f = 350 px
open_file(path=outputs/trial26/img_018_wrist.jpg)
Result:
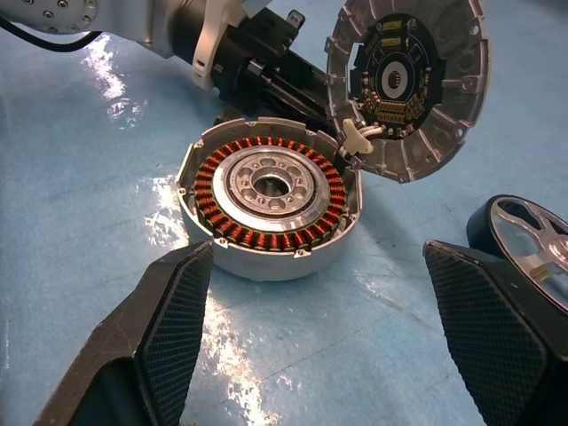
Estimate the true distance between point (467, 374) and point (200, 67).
I'd say 21.5 centimetres.

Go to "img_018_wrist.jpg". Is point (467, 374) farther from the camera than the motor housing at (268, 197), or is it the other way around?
The motor housing at (268, 197) is deeper.

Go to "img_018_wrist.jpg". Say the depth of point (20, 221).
About 18.7 centimetres.

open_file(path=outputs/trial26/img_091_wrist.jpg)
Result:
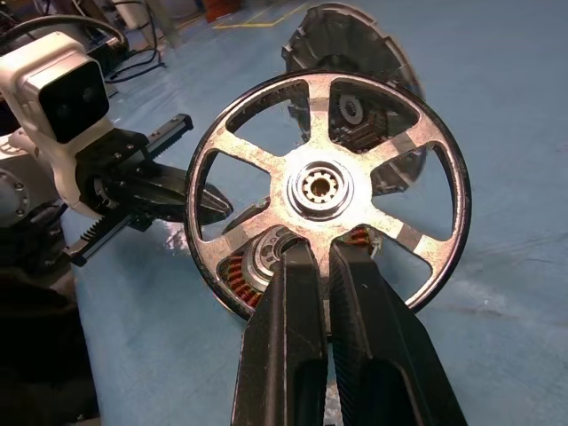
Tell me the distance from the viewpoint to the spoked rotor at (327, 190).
Approximately 10.0 centimetres.

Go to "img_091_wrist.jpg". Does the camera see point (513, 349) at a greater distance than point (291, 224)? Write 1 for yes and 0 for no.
1

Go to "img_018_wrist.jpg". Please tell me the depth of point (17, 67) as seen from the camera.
That's 26.4 centimetres.

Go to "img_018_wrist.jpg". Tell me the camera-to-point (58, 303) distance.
16.4 centimetres, roughly.

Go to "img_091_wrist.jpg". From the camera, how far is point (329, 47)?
I'd estimate 13.1 centimetres.

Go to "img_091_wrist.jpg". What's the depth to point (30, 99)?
17.7 centimetres.

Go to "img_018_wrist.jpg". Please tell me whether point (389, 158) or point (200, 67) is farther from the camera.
The more distant is point (200, 67).

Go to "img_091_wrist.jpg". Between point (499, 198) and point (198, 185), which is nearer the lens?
Should be point (198, 185).

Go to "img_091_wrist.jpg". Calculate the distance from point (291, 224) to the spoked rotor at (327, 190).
My estimate is 1.4 centimetres.

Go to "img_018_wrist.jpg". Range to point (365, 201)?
Its depth is about 21.4 centimetres.

